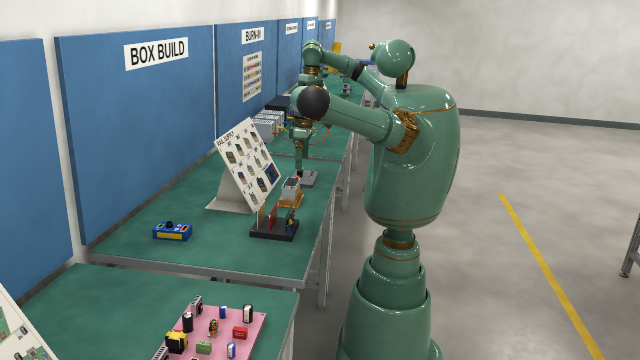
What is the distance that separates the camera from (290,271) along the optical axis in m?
1.368

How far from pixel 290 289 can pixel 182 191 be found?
0.755 m

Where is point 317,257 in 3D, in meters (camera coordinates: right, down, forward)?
(-0.017, 0.522, 3.139)

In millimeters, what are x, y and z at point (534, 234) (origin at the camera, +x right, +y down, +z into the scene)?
(1691, 430, 3676)

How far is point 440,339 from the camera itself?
2424mm

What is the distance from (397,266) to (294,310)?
64.5cm

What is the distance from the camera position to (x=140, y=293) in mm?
1224

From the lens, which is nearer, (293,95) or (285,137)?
(293,95)

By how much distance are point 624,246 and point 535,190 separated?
1145 millimetres

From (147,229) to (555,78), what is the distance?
759.6 cm

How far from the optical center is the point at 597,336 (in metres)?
2.525

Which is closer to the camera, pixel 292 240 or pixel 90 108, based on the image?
pixel 90 108

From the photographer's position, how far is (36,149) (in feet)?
3.769

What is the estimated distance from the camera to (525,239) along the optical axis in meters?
3.583

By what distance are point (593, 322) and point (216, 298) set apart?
2359mm

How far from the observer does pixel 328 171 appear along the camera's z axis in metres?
2.218

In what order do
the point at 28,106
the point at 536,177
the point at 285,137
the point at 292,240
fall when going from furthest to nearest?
the point at 536,177 → the point at 285,137 → the point at 292,240 → the point at 28,106

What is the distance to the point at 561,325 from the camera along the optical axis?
2.597m

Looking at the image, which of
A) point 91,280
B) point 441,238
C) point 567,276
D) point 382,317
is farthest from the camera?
point 441,238

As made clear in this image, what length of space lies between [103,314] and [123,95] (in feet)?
2.352

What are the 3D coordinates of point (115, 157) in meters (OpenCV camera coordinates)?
(-0.659, -0.072, 1.502)

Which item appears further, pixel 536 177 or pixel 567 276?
pixel 536 177

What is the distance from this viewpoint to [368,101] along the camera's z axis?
8.045m
